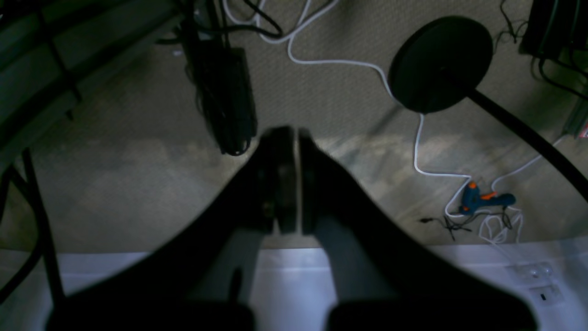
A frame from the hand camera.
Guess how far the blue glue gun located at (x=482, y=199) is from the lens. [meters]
0.816
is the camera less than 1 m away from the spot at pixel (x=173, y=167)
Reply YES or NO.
YES
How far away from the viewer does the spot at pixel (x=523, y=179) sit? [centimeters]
78.1
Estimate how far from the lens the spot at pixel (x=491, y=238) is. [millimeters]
1004
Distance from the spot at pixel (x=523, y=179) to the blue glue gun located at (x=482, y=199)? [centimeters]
13.1
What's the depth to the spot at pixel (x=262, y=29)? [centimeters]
46.0
